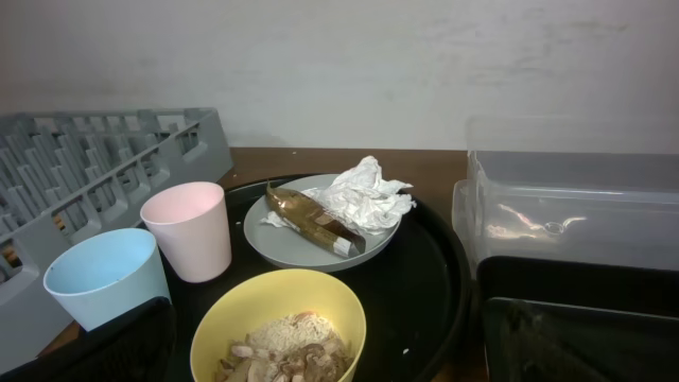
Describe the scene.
A round black tray on a brown table holds a gray plate with a brown, peel-like item and crumpled white tissue, along with cups and a yellow bowl of food scraps. A gray dish rack stands on the left, and a clear bin and a black container are on the right. A plain pale wall is behind them.
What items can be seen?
There is a gray dish rack, a pink cup, a blue cup, a yellow bowl with food scraps, a gray plate with a brown peel-like item and crumpled white tissue, a round black tray, a clear plastic bin and a black container.
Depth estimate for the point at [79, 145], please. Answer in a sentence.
The range from the camera to the point at [79, 145] is 0.630 metres.
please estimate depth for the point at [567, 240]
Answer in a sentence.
From the viewpoint of this photo, the point at [567, 240] is 0.286 metres away.
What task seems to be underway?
It looks like used dishes, food scraps and trash are being cleared from a table.
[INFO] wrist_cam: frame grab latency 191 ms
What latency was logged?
191 ms
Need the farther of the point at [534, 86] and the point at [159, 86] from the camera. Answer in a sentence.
Of the two, the point at [534, 86] and the point at [159, 86], the farther is the point at [159, 86].
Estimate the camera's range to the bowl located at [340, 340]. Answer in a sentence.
From where the picture was taken, the bowl located at [340, 340] is about 0.274 metres away.
